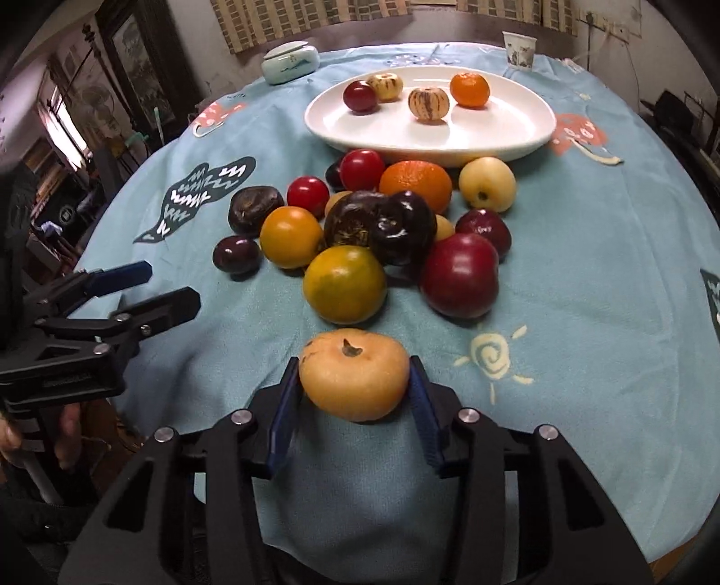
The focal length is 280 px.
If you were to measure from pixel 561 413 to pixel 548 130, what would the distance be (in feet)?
0.701

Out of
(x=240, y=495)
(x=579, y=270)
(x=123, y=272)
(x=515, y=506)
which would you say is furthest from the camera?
(x=123, y=272)

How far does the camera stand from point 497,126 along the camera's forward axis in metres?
0.211

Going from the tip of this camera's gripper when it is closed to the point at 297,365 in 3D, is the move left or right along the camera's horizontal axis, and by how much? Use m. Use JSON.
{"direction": "left", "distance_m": 0.026}

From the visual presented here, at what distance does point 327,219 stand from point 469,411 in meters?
0.118

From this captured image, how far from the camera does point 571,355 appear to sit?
0.106 meters

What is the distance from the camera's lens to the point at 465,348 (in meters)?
0.122

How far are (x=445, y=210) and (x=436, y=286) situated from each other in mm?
65

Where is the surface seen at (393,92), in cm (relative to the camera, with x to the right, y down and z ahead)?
(4.3, -23.6, 25.8)

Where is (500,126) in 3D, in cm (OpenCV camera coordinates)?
(14.3, -16.6, 21.0)

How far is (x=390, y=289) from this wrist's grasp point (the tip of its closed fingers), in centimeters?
4.6

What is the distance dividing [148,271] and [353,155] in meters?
0.181

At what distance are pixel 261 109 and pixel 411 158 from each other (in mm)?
370

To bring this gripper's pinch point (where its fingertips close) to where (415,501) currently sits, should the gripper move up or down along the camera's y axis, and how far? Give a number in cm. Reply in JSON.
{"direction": "down", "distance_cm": 4.8}

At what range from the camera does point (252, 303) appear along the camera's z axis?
0.534ft

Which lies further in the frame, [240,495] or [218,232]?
[218,232]

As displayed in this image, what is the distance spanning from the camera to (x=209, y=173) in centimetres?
28.4

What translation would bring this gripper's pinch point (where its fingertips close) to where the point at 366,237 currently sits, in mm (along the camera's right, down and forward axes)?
(4, -66, 13)

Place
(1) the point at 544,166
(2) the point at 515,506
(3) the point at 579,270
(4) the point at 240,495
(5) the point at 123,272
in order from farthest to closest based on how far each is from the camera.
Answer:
1. (1) the point at 544,166
2. (5) the point at 123,272
3. (3) the point at 579,270
4. (2) the point at 515,506
5. (4) the point at 240,495

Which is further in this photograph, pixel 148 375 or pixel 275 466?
pixel 148 375

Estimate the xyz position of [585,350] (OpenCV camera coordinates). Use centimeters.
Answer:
(11.9, 2.9, 10.5)

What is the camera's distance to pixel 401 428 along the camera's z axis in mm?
108

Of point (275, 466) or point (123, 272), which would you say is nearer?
point (275, 466)

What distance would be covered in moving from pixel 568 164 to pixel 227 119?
53.3 centimetres

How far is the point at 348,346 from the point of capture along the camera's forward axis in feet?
0.356

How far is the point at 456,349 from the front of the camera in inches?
4.82

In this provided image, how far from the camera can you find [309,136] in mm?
264
